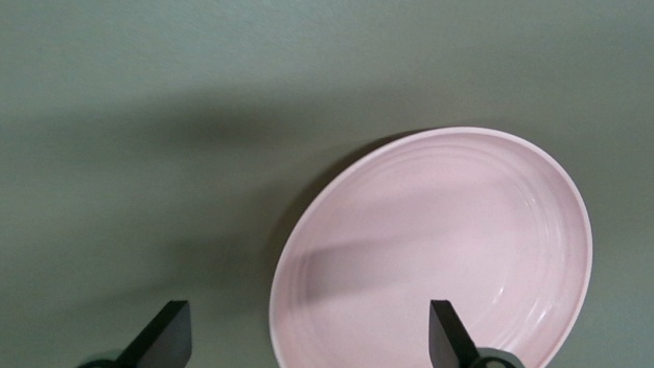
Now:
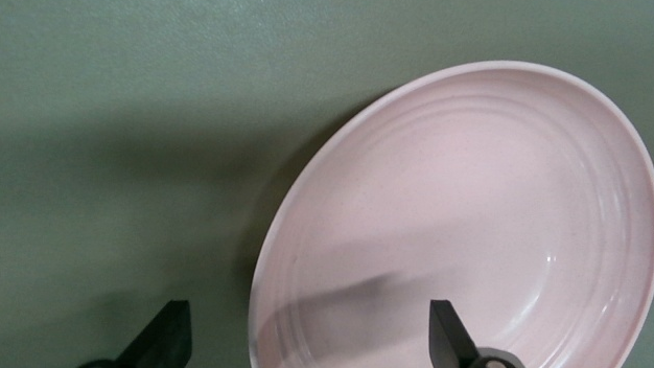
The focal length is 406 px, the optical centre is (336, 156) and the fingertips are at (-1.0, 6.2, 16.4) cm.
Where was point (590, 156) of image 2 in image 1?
[540, 195]
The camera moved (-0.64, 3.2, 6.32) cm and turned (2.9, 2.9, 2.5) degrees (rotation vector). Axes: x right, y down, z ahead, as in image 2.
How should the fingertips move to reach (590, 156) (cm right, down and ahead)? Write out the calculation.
Same point in image 1: (540, 195)
Lens distortion: small
Without the rotation = (540, 195) rotated by (-2.9, -2.9, -2.5) degrees = (518, 206)
Disparity in x = 518 - 590 = -72 px
Pixels from centre = 518 - 336 = 182 px
Depth = (focal length × move right - pixels from centre × move ahead) / disparity = (406 × (-0.64) - 182 × 6.32) / (-72) = (-259.84 - 1150.24) / (-72) = -1410.08 / (-72) = 19.6 cm
Right of the camera = (x - centre x) × depth / focal length = (590 - 336) × 19.6 / 406 = 12.3 cm
Down from the camera = (y - centre y) × depth / focal length = (156 - 156) × 19.6 / 406 = 0.0 cm
From the fingertips = (right, down, depth) - fingertips = (12.3, 0.0, 19.6) - (-1.0, 6.2, 16.4) = (13.3, -6.2, 3.2) cm
Between the fingers? no
